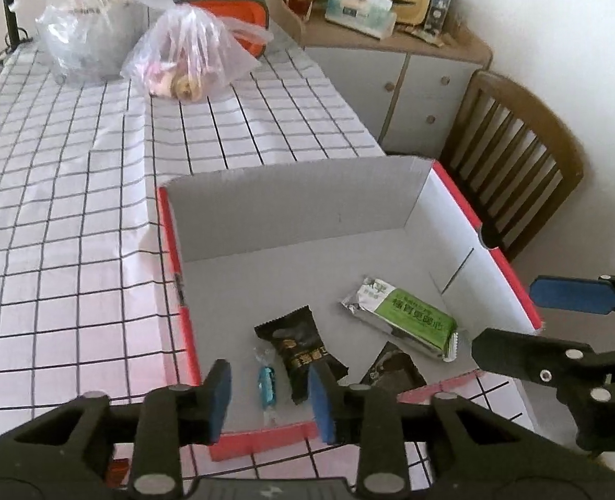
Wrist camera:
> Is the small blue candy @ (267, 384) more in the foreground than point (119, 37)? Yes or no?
Yes
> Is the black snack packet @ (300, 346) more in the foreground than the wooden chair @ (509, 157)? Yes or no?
Yes
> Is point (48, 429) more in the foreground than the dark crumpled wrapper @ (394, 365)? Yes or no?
Yes
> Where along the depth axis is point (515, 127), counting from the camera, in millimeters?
932 millimeters
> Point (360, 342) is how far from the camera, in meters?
0.366 meters
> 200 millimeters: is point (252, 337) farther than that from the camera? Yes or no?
Yes
